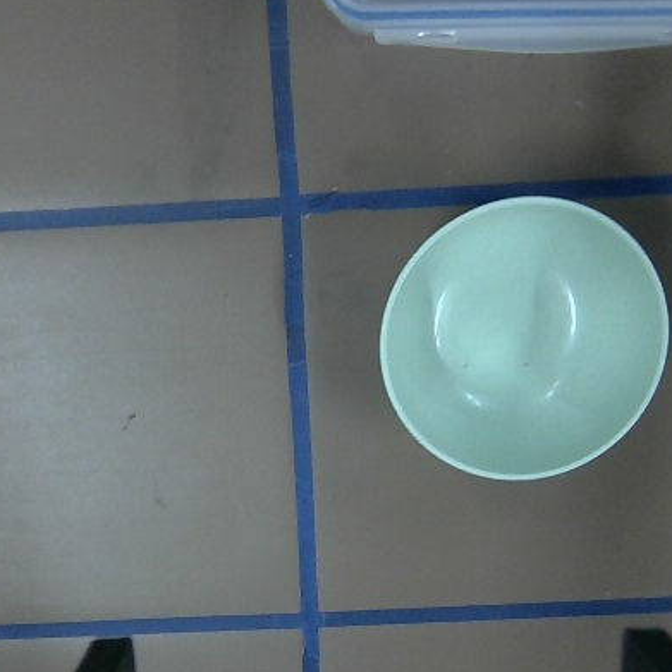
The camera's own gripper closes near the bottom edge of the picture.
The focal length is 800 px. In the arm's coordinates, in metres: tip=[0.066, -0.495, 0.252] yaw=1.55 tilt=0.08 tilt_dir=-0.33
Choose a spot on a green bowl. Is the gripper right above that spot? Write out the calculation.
Green bowl: at (526, 327)
Spot straight below the gripper: (350, 373)
Gap right in the picture ≈ 0.093 m
Gap up in the picture ≈ 0.024 m
Picture right, in the arm's axes = (cos(yaw), sin(yaw)) = (cos(1.55), sin(1.55)) = (0.021, 1.000)
Picture up, in the arm's axes = (-sin(yaw), cos(yaw)) = (-1.000, 0.021)
Move = gap right × picture right + gap up × picture up = 0.093 × (0.021, 1.000) + 0.024 × (-1.000, 0.021) = (-0.022, 0.094) m
New position = tip + move = (0.066, -0.495) + (-0.022, 0.094) = (0.044, -0.401) m
Length of the move = √((-0.022)² + 0.094²) = 0.097 m
Lined up (within 0.02 m)? 0.097 ≥ 0.02, so no
